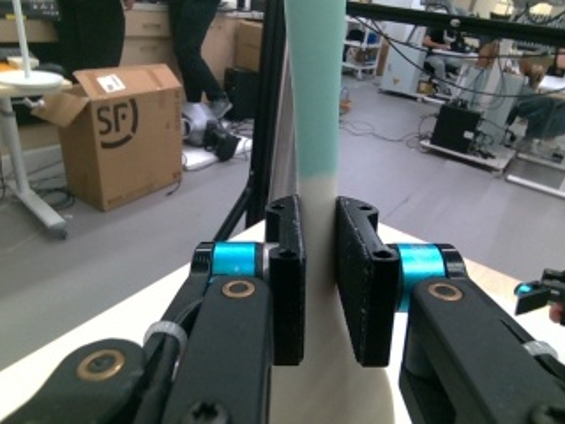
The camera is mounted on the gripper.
Give me the width of the cardboard box located at (115, 115), please. Answer in feet.
2.0
